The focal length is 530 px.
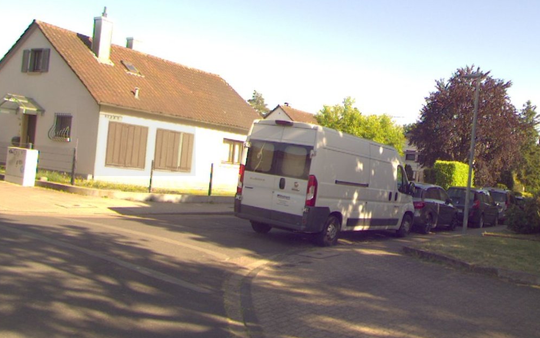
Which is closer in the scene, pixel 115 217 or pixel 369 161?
pixel 369 161

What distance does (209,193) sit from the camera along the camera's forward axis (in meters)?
22.5

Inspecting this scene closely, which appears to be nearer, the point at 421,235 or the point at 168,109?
the point at 421,235

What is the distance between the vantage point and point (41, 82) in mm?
23620

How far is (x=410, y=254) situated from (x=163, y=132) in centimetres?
1559

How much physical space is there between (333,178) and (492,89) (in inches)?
1634

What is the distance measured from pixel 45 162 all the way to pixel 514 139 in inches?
1567

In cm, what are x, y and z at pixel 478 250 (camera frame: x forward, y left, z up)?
(1049, -433, -163)

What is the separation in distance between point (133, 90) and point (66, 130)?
302 centimetres

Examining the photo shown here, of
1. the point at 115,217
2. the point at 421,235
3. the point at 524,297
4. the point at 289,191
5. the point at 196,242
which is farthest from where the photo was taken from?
the point at 421,235

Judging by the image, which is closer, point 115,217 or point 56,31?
point 115,217

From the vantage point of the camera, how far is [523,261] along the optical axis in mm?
9058

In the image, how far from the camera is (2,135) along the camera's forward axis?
2535cm

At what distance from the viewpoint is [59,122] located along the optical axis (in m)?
22.8

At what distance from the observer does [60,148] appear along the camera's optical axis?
2250 centimetres

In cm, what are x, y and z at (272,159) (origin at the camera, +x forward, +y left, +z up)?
(1145, -9, 21)

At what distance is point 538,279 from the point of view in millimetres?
7967

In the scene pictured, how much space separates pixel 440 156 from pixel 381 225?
37.5m

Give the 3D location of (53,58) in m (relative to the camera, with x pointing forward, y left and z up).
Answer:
(23.17, 8.51, 4.26)

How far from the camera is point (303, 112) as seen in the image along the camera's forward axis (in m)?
51.7

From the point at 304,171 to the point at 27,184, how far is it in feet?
33.9

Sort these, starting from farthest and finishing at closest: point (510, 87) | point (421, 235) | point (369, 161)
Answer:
point (510, 87), point (421, 235), point (369, 161)

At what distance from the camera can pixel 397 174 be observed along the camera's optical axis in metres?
13.6
